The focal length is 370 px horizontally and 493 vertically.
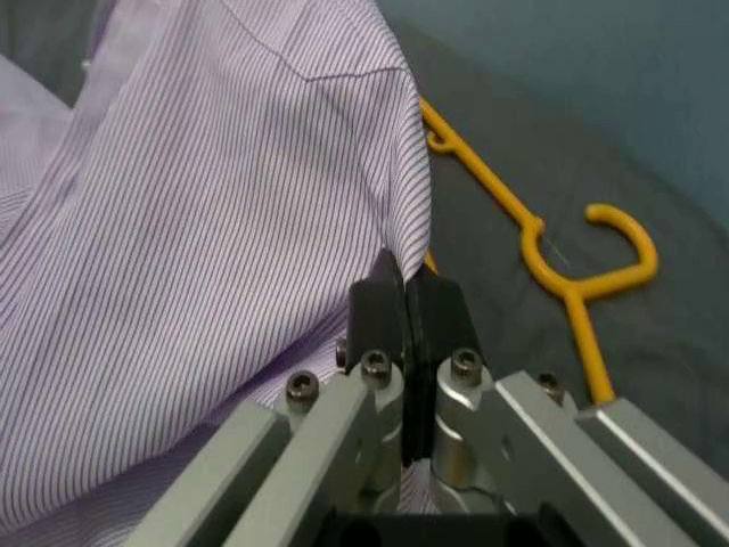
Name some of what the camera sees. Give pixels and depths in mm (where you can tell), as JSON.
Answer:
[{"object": "shirt", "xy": [205, 228], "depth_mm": 182}, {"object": "hanger", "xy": [531, 245]}]

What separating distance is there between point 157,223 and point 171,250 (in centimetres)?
1.3

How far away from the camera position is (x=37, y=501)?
14.2 cm

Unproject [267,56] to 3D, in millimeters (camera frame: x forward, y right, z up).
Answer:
(191, -49, 85)

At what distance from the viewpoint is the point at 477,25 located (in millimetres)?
502

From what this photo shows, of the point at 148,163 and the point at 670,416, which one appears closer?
the point at 148,163

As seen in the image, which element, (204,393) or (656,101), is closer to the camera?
(204,393)

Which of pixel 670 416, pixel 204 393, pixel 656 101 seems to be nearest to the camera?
pixel 204 393

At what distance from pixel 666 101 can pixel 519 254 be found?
0.27 metres

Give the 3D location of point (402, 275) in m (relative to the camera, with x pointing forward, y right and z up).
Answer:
(0.133, 0.015, 0.000)

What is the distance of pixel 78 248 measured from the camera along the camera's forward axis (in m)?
0.17

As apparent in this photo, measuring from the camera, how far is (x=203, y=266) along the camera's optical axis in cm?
17.6

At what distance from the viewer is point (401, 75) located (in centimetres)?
16.4

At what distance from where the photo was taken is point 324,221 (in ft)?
0.57

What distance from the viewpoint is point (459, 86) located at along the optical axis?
1.509ft

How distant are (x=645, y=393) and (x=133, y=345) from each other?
1.023ft

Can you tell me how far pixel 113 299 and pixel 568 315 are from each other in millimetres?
293

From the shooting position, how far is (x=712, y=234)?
14.92 inches
